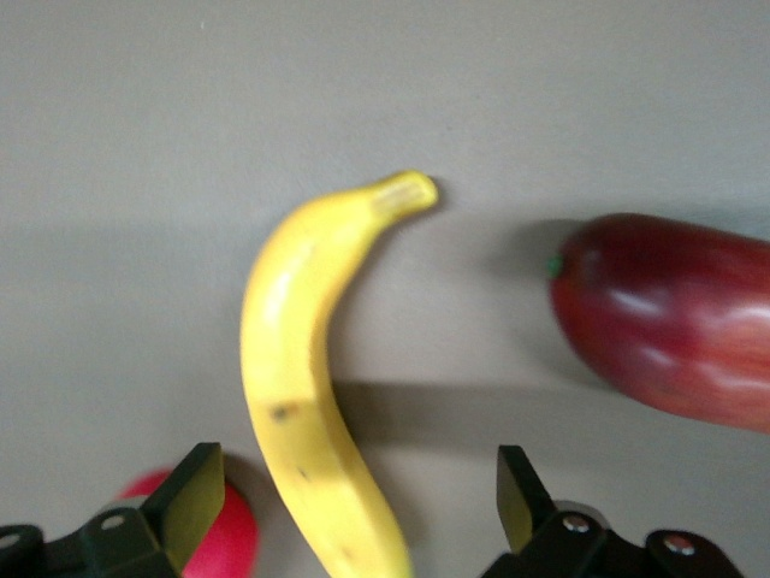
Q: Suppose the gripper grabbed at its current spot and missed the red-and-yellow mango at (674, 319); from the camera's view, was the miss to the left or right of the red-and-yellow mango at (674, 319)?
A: left
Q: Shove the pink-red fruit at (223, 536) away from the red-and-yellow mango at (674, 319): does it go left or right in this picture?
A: left
